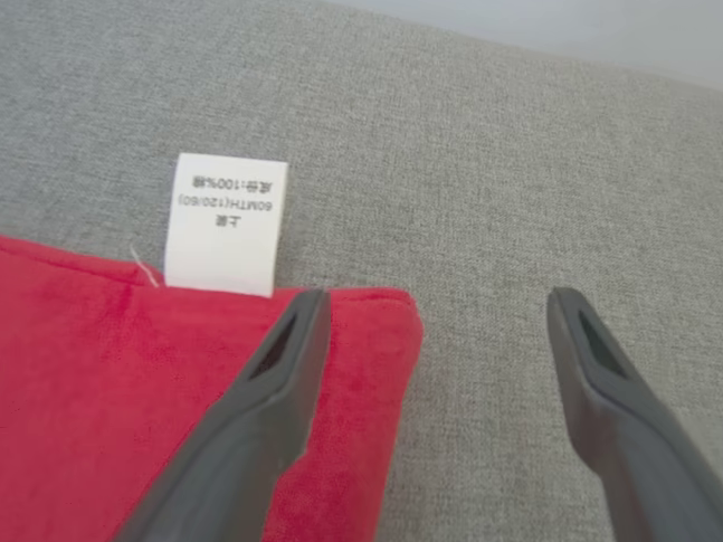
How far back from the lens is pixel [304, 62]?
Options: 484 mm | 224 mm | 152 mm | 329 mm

224 mm

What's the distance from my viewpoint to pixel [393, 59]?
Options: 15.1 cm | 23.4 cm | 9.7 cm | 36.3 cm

23.4 cm

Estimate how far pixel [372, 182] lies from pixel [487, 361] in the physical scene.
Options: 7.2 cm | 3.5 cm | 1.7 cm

7.2 cm

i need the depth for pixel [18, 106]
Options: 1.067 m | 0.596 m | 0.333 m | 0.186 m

0.186 m

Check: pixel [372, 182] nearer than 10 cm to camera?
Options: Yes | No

No

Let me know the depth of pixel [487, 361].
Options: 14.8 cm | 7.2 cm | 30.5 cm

14.8 cm

